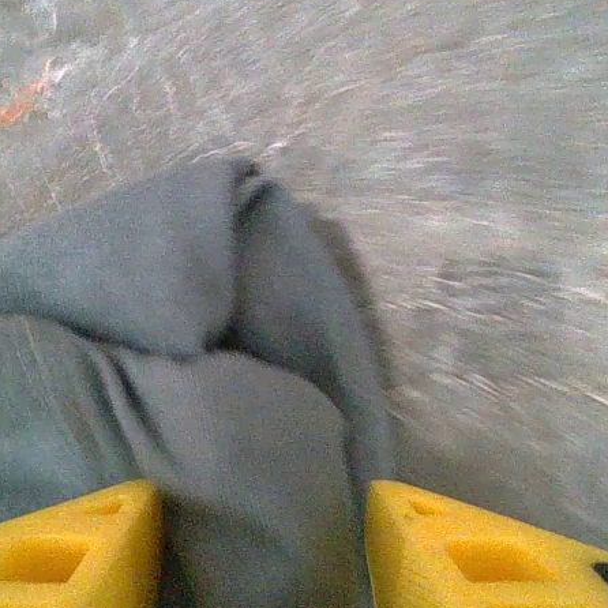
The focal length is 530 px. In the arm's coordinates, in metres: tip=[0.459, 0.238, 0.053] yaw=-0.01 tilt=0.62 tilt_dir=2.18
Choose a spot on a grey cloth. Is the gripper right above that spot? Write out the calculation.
Grey cloth: pixel (161, 333)
Where the gripper would land: (268, 505)
Gap right in the picture ~ -0.021 m
Gap up in the picture ~ 0.031 m
Picture right, in the arm's axes = (cos(yaw), sin(yaw)) = (cos(-0.01), sin(-0.01)) = (1.000, -0.010)
Picture up, in the arm's axes = (-sin(yaw), cos(yaw)) = (0.010, 1.000)
Move = gap right * picture right + gap up * picture up = -0.021 * (1.000, -0.010) + 0.031 * (0.010, 1.000) = (-0.021, 0.031) m
Target = tip + move = (0.459, 0.238) + (-0.021, 0.031) = (0.438, 0.269) m
Distance to move = sqrt((-0.021)**2 + 0.031**2) = 0.037 m
Lined up (within 0.02 m)? 0.037 >= 0.02, so no
